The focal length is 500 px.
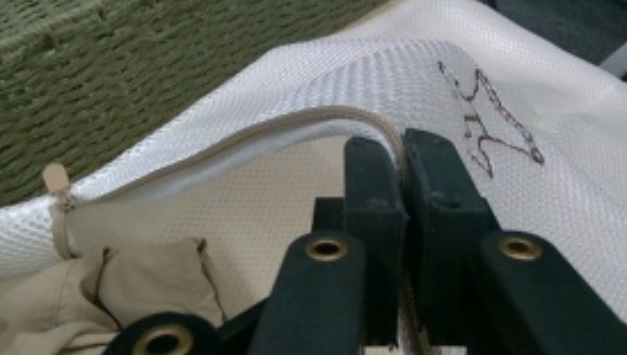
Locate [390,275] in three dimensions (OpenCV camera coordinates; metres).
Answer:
(0.012, 0.016, 0.080)

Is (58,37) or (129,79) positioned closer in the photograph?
(58,37)

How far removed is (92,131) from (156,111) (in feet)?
0.137

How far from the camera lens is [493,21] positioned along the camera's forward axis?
42.9cm

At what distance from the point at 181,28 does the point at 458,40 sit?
0.788ft

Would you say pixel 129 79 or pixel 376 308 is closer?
pixel 376 308

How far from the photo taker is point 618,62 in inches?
50.55

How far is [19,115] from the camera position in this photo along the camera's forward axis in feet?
0.881

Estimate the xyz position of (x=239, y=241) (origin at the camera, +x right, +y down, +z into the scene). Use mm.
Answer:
(-42, 36, 295)

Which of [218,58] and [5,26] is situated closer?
[218,58]

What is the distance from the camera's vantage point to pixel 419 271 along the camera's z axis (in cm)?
8.0

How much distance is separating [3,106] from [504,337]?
27.3 centimetres

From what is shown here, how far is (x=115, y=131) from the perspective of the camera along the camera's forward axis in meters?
0.323

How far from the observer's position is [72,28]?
25.8cm

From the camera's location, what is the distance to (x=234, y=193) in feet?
1.011

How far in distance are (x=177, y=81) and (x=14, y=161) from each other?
0.102 metres

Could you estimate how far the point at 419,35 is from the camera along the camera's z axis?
0.427 m
